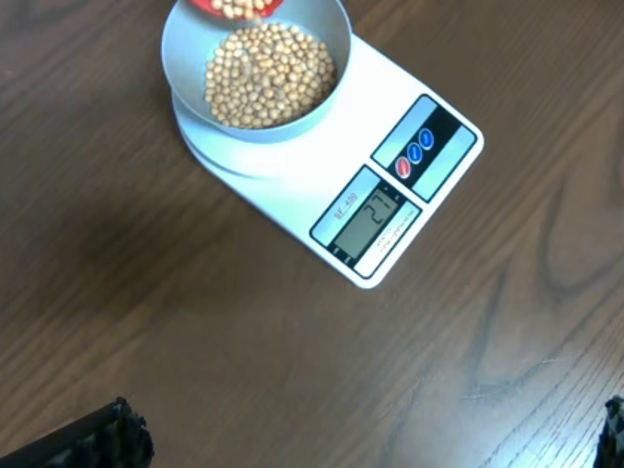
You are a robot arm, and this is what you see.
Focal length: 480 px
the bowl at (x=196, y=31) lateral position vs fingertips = 4.8 inches to the left
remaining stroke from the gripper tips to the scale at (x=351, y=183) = 10.8 inches
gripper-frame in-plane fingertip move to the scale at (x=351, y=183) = 0.7 inches to the left, then 1.1 inches down
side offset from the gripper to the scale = 0.7 inches to the left
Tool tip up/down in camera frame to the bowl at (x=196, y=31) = up
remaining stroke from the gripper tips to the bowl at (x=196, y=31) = 11.4 inches
